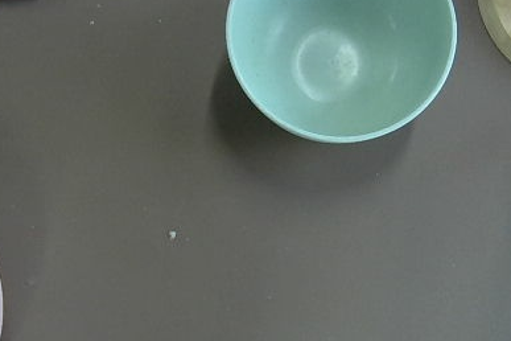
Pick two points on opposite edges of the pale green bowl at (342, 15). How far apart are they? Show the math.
Actual span ≈ 13.4 cm
Edges: (226, 32), (456, 32)
Apparent span = 456 − 226 = 230 px
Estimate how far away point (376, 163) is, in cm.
40.6
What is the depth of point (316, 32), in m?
0.402
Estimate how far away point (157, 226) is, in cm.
40.4
